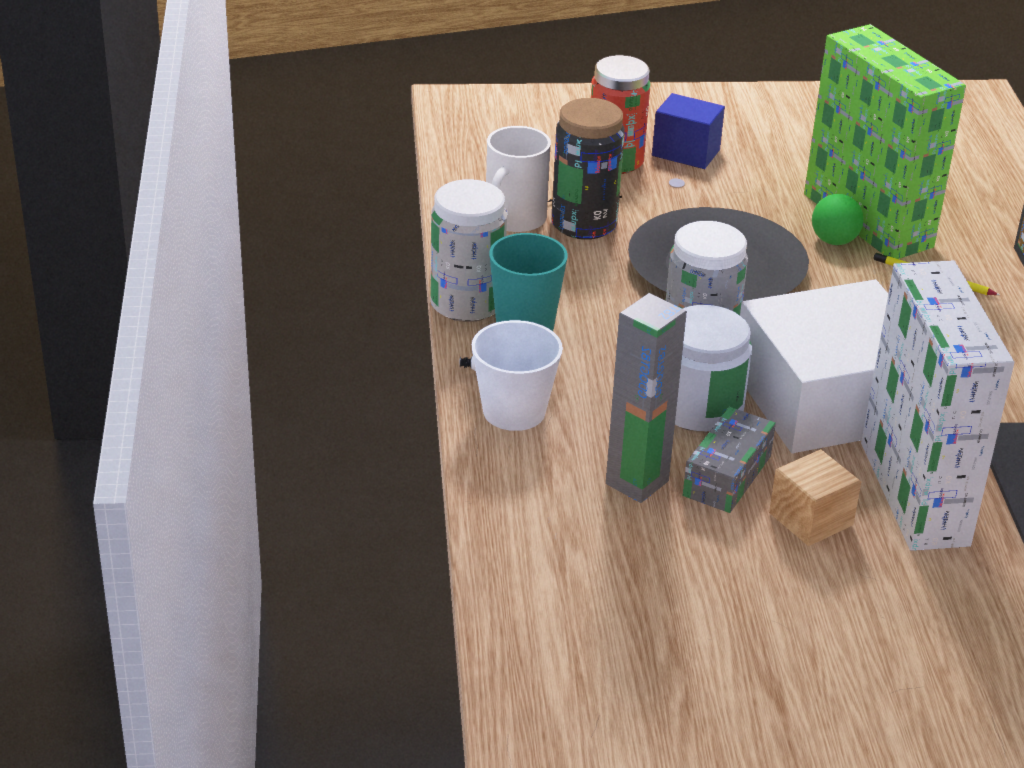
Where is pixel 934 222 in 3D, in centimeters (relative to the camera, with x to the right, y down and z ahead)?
(46.6, -17.8, 209.2)

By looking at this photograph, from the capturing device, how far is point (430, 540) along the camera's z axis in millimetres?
2977

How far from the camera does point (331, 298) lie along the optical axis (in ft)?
11.502

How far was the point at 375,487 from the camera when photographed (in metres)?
3.076

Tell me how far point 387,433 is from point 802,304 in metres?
1.424

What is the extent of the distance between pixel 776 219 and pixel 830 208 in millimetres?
89

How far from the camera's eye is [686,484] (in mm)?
1746

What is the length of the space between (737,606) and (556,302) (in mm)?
405

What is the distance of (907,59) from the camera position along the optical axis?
203.7cm

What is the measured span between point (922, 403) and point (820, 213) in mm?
481

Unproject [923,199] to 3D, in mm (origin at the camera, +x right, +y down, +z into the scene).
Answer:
(447, -200, 2061)

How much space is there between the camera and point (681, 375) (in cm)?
179.6

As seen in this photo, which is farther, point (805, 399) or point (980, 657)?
point (805, 399)

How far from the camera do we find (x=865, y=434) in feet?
5.947

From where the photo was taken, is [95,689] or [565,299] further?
[95,689]

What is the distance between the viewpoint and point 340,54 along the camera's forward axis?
428.9cm

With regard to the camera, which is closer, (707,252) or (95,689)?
(707,252)

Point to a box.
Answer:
[935,404]
